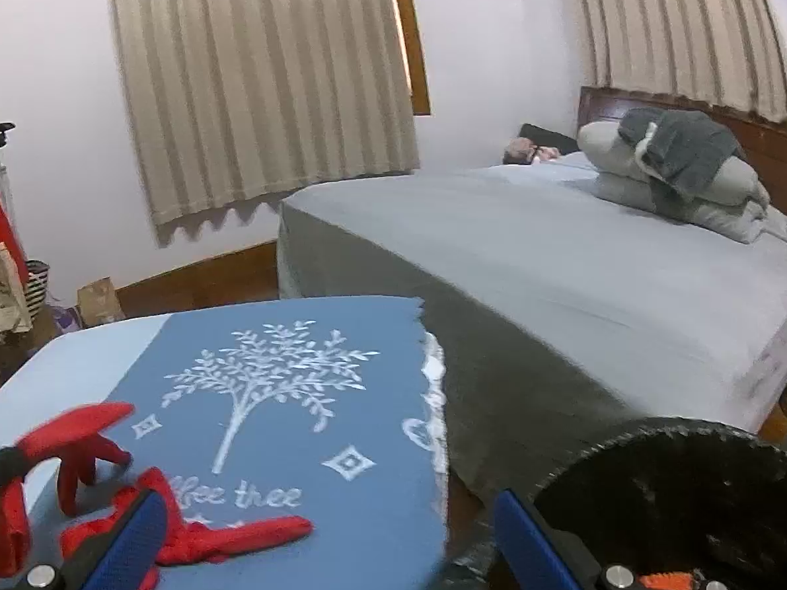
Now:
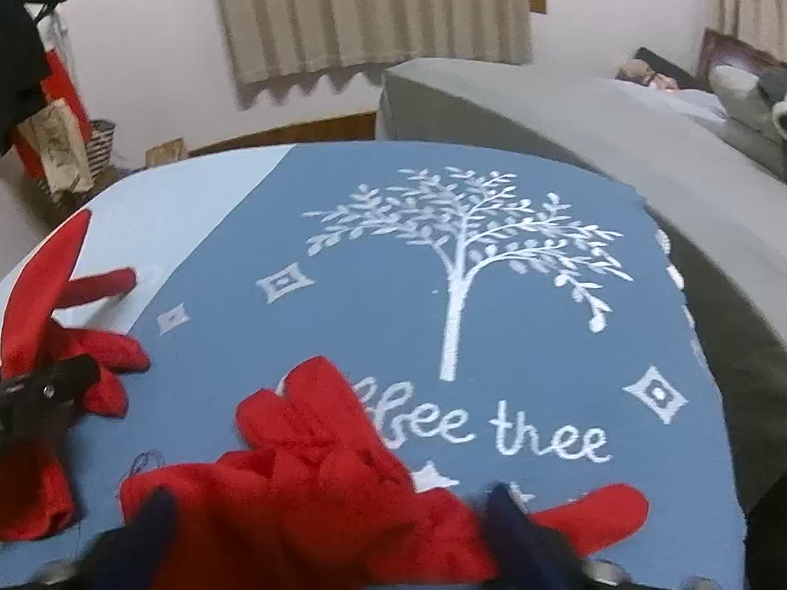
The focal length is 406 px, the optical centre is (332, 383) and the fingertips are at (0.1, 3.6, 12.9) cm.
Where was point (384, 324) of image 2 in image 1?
[192, 446]
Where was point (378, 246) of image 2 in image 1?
[202, 396]
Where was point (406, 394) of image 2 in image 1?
[194, 482]
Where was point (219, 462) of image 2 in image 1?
[96, 519]
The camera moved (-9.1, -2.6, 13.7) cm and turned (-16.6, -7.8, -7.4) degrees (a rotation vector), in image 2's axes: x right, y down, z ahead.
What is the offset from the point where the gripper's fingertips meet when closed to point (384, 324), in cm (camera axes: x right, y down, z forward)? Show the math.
Match in image 1: (192, 446)
Lens distortion: too large to triangulate
Depth: about 18.0 cm
Right of the camera = (x - centre x) * depth / focal length = (384 - 332) * 18.0 / 406 = 2.3 cm
Down from the camera = (y - centre y) * depth / focal length = (324 - 383) * 18.0 / 406 = -2.6 cm
Offset = (right, down, depth) - fingertips = (2.3, -2.6, 18.0) - (0.1, 3.6, 12.9) = (2.2, -6.2, 5.1) cm
Between the fingers? no
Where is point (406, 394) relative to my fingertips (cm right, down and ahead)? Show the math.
Match in image 1: (194, 482)
Lens distortion: too large to triangulate
Depth: about 15.5 cm
Right of the camera = (x - centre x) * depth / focal length = (406 - 332) * 15.5 / 406 = 2.8 cm
Down from the camera = (y - centre y) * depth / focal length = (394 - 383) * 15.5 / 406 = 0.4 cm
Offset = (right, down, depth) - fingertips = (2.8, 0.4, 15.5) - (0.1, 3.6, 12.9) = (2.7, -3.2, 2.6) cm
Between the fingers? no
